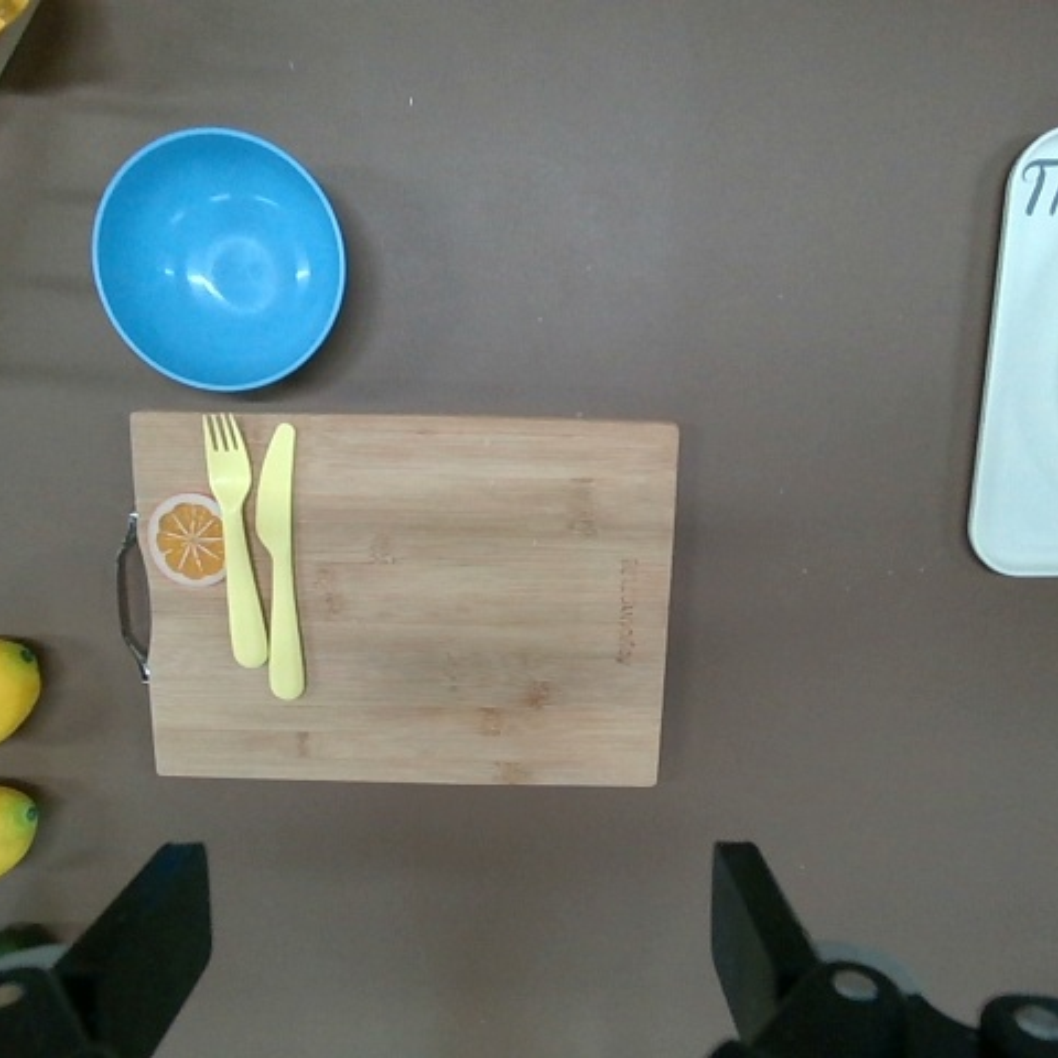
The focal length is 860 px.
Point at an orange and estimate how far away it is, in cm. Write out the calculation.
Location: (184, 527)
Endpoints: (186, 494), (186, 585)
Apparent span = 585 - 494 = 91 px
Real span ≈ 5.6 cm
Depth = focal length · real span / apparent span = 860 · 5.6 / 91 = 52.9 cm
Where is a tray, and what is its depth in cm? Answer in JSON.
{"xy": [1054, 505], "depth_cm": 52.8}
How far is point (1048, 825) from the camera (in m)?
0.576
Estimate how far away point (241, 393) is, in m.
0.515
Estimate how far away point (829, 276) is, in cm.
50.3
